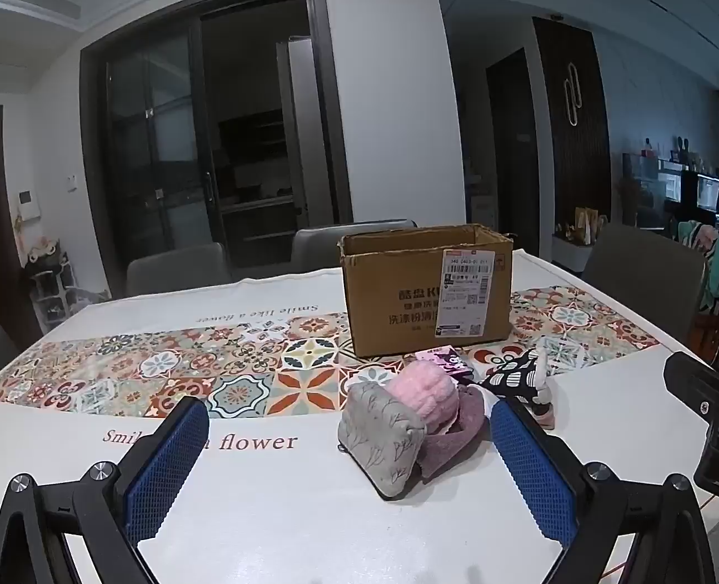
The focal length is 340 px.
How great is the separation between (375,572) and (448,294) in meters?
0.342

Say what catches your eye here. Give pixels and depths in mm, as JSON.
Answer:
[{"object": "table", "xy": [298, 525], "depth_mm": 232}, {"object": "grey pouch", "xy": [382, 439], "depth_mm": 261}, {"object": "box", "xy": [426, 292], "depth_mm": 440}]

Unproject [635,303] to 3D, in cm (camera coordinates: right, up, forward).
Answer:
(55.7, -1.8, 52.1)

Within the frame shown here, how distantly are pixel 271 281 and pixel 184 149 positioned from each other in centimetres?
128.5

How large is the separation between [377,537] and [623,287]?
0.678 meters

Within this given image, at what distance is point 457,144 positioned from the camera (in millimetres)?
1555

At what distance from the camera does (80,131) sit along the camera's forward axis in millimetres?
1355

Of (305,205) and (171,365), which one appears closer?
(171,365)

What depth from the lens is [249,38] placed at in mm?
2060

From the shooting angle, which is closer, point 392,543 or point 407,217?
point 392,543

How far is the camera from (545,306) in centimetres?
56.5

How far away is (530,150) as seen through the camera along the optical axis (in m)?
2.646

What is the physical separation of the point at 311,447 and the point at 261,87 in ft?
12.515

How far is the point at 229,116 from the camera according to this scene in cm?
322.5

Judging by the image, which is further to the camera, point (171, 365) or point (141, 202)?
point (141, 202)

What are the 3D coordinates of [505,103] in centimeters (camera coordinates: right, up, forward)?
(148.9, 191.7, 285.4)

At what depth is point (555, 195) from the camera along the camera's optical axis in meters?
2.356

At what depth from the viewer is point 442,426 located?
291 mm
